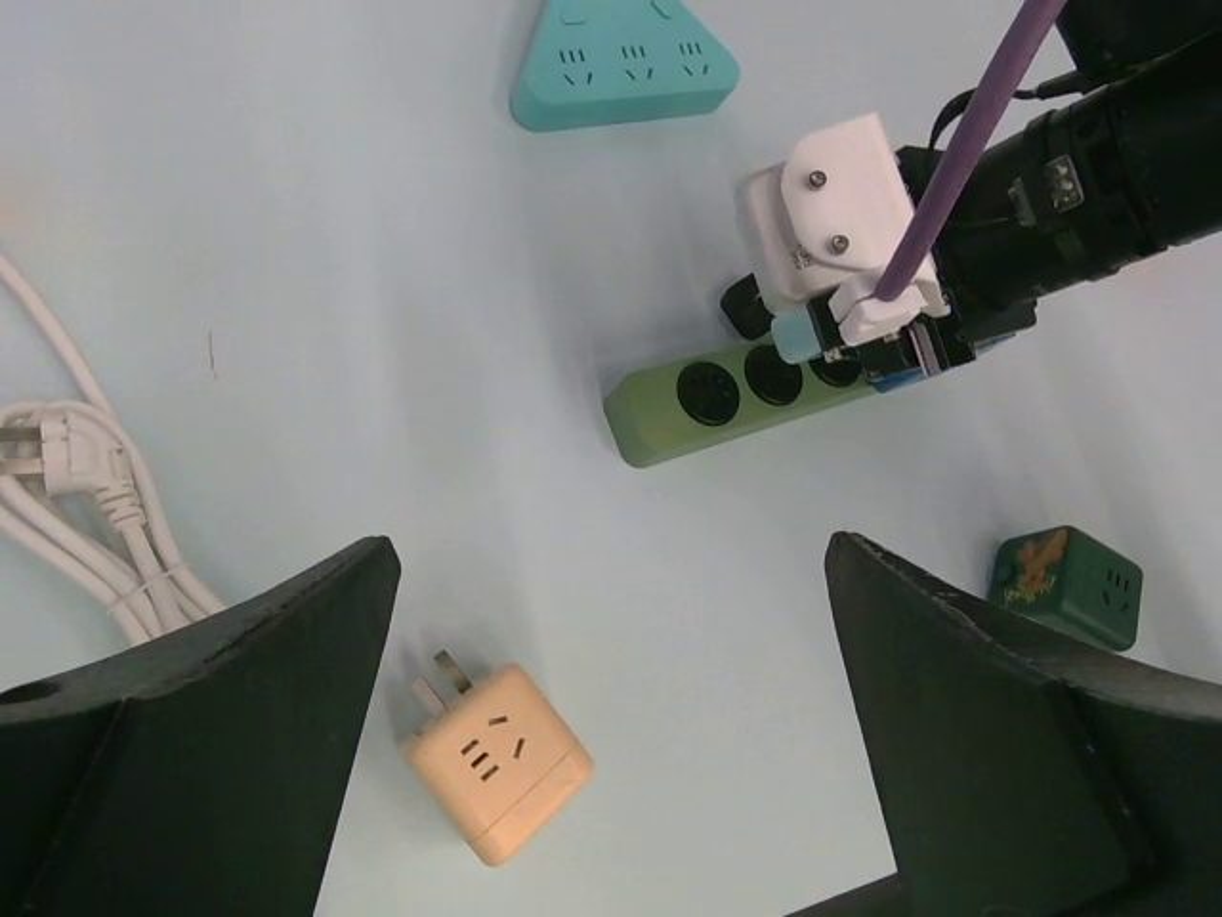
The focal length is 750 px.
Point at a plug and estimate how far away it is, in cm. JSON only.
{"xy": [499, 755], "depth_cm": 29.4}
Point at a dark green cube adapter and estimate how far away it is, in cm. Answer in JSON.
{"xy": [1058, 577], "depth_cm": 42.0}
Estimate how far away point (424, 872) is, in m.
0.321
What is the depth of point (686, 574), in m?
0.403
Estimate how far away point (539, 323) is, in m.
0.417
